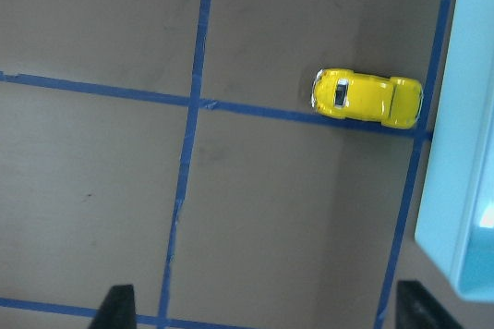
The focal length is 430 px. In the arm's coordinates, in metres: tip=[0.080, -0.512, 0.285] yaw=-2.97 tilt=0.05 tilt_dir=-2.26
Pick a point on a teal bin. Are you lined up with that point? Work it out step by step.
Teal bin: at (460, 146)
Going straight down, the gripper lands at: (232, 171)
Gap right in the image ≈ 0.205 m
Gap up in the image ≈ 0.026 m
Image right, in the arm's axes = (cos(yaw), sin(yaw)) = (cos(-2.97), sin(-2.97)) = (-0.985, -0.171)
Image up, in the arm's axes = (-sin(yaw), cos(yaw)) = (0.171, -0.985)
Move = gap right × image right + gap up × image up = 0.205 × (-0.985, -0.171) + 0.026 × (0.171, -0.985) = (-0.197, -0.061) m
Goal = tip + move = (0.080, -0.512) + (-0.197, -0.061) = (-0.117, -0.573) m
Distance to move = √((-0.197)² + (-0.061)²) = 0.206 m
Lined up (within 0.02 m)? 0.206 ≥ 0.02, so no
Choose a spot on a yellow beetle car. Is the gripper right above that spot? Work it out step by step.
Yellow beetle car: at (366, 99)
Going straight down, the gripper lands at: (232, 171)
Gap right in the image ≈ 0.127 m
Gap up in the image ≈ 0.071 m
Image right, in the arm's axes = (cos(yaw), sin(yaw)) = (cos(-2.97), sin(-2.97)) = (-0.985, -0.171)
Image up, in the arm's axes = (-sin(yaw), cos(yaw)) = (0.171, -0.985)
Move = gap right × image right + gap up × image up = 0.127 × (-0.985, -0.171) + 0.071 × (0.171, -0.985) = (-0.113, -0.092) m
Goal = tip + move = (0.080, -0.512) + (-0.113, -0.092) = (-0.033, -0.604) m
Distance to move = √((-0.113)² + (-0.092)²) = 0.146 m
Lined up (within 0.02 m)? 0.146 ≥ 0.02, so no
